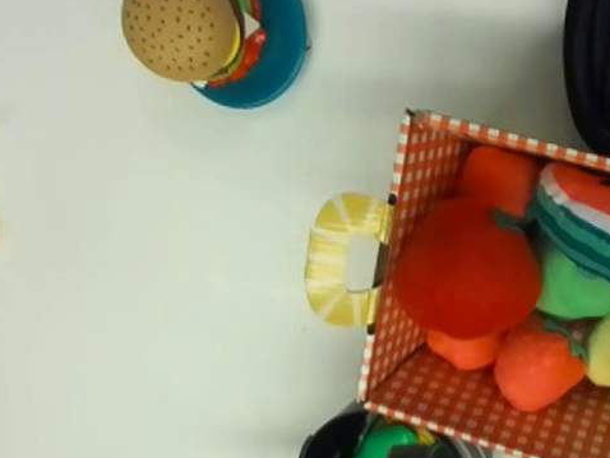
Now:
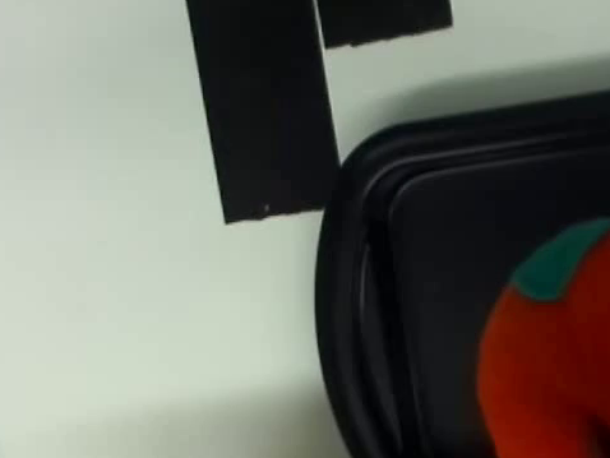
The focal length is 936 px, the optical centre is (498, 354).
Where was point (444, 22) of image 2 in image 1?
out of view
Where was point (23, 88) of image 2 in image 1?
out of view
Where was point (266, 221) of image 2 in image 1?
out of view
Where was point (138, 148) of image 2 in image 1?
out of view
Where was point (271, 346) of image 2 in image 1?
[526, 0]
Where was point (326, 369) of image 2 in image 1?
[565, 23]
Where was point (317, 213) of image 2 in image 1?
out of view
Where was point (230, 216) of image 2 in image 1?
out of view
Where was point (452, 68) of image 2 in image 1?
out of view
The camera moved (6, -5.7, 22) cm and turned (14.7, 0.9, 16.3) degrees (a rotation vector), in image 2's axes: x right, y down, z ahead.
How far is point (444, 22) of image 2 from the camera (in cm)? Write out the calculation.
Match in image 1: out of view, so can't triangulate
Depth: about 34.5 cm
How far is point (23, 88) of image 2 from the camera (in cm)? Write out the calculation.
Match in image 1: out of view, so can't triangulate
Depth: about 37.3 cm
